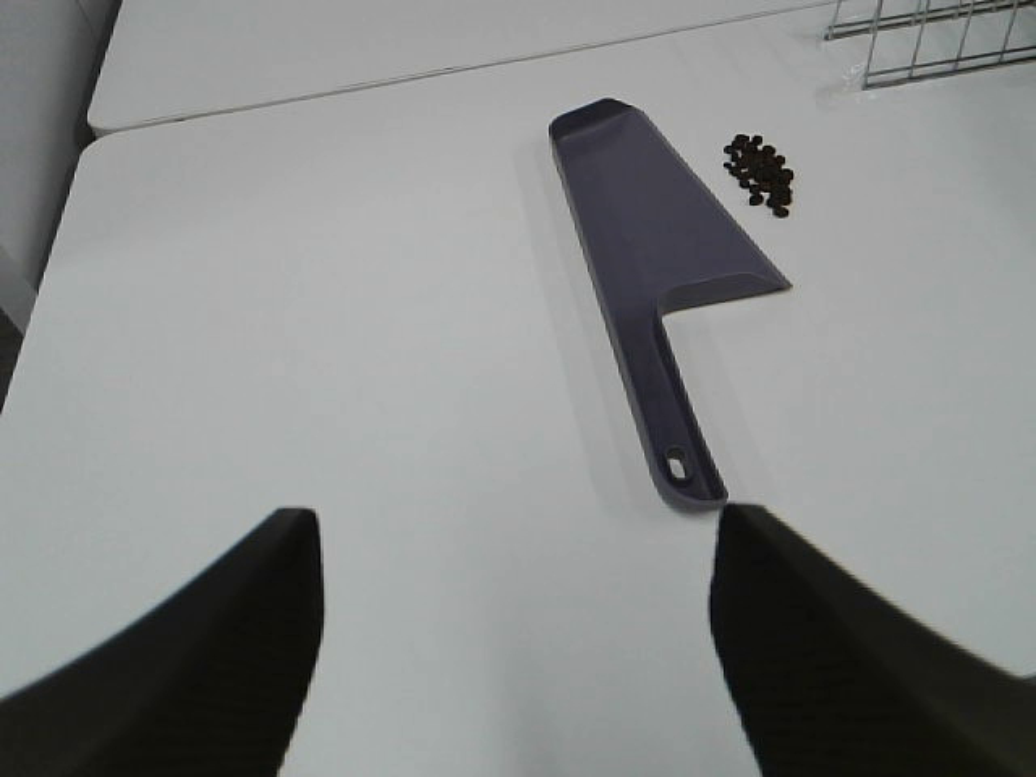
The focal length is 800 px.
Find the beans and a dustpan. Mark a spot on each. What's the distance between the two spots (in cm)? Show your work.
Beans: at (761, 170), depth ~ 57.0 cm
Dustpan: at (656, 284), depth ~ 50.6 cm
Gap in the image plane ~ 12.1 cm
Depth gap = 57.0 - 50.6 = 6.4 cm
Straight-line distance = sqrt(gap in the image plane**2 + depth gap**2) = sqrt(12.1**2 + 6.4**2) = 13.7 cm
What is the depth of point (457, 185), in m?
0.59
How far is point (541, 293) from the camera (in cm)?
51.4
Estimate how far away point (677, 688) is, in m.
0.35
